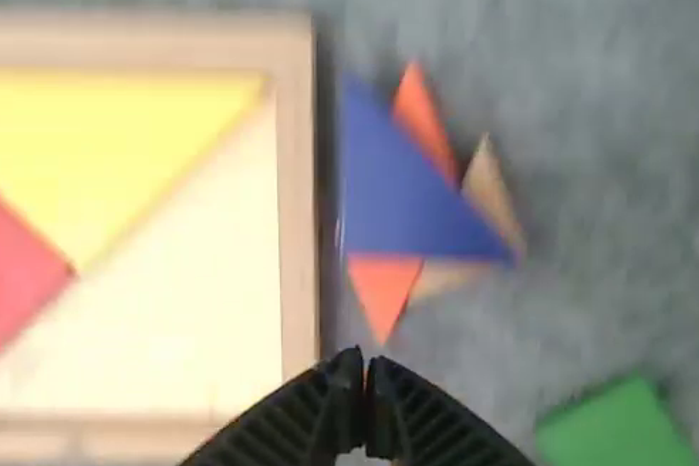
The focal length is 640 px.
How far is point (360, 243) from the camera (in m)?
0.169
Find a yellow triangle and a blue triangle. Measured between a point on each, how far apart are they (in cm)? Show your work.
Yellow triangle: at (78, 148), depth: about 16.8 cm
Blue triangle: at (401, 208), depth: about 16.6 cm
Offset in the image plane: about 8.5 cm
Depth offset = 16.8 - 16.6 = 0.2 cm
Distance = sqrt(offset in the image plane^2 + depth offset^2) = sqrt(8.5^2 + 0.2^2) = 8.5 cm
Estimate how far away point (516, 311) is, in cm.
18.5
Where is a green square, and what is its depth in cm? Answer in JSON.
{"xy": [615, 452], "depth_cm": 18.3}
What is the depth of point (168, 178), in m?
0.169
